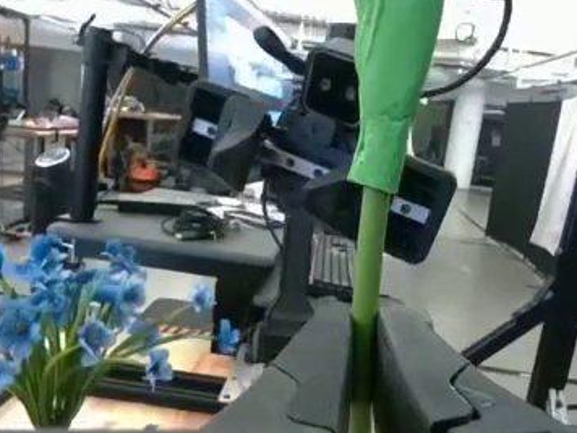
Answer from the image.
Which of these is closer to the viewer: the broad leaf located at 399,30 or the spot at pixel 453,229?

the broad leaf located at 399,30

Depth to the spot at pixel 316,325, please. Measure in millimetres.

90 millimetres

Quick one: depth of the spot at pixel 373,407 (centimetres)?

9.1 centimetres

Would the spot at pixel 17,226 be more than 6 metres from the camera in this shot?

no

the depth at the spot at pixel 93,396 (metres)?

0.744 metres

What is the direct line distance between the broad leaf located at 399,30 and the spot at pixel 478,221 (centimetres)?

608.2 centimetres

